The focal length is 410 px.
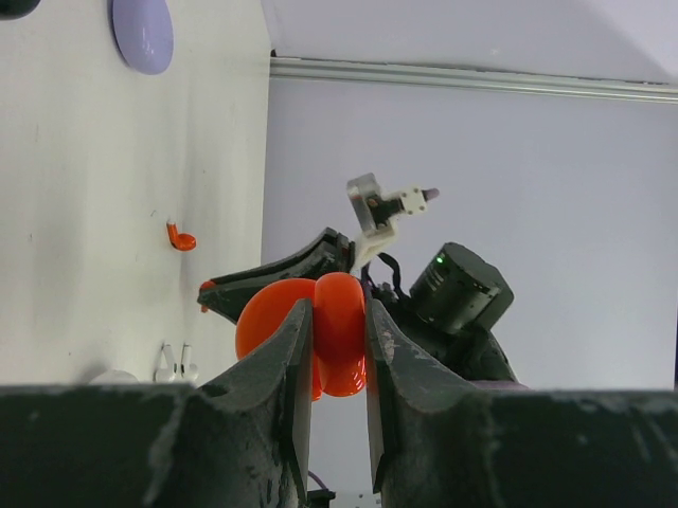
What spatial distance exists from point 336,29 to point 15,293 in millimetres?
725

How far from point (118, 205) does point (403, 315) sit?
0.223 meters

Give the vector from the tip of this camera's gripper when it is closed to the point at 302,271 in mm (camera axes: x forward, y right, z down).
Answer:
(170, -31, -5)

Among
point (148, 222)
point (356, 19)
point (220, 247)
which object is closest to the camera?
point (148, 222)

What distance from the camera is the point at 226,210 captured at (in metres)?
0.504

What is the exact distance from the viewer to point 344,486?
0.848 meters

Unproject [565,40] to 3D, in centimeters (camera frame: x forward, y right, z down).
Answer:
(73.5, 39.4, -38.2)

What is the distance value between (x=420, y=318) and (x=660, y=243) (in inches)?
32.88

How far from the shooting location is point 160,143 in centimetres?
29.5

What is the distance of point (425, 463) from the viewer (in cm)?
6.0

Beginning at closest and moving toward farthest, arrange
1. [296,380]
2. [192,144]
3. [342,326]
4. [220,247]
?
[296,380] → [342,326] → [192,144] → [220,247]

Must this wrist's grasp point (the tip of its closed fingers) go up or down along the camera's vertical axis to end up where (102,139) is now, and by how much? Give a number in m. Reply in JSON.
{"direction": "up", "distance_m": 0.080}

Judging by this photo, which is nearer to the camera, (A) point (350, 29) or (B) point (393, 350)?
(B) point (393, 350)

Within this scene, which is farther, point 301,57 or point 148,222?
point 301,57

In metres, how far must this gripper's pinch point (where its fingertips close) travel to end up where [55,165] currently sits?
0.143

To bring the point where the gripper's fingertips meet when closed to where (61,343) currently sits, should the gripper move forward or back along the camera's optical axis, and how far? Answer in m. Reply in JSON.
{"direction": "forward", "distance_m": 0.042}

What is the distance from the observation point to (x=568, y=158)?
87.8 centimetres

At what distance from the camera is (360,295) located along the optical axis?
0.501 ft

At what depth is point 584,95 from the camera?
871mm

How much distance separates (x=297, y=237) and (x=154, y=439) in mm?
837

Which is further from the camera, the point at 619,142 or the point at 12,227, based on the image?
the point at 619,142

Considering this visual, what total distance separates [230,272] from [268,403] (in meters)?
0.494

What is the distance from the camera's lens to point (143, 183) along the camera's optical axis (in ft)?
0.886

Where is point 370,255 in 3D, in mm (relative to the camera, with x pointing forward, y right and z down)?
(319, 19, 2)

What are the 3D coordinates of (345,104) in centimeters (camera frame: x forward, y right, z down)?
(86.9, 0.0, -31.4)

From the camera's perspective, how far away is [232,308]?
1.133 ft

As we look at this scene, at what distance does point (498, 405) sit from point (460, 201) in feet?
2.869
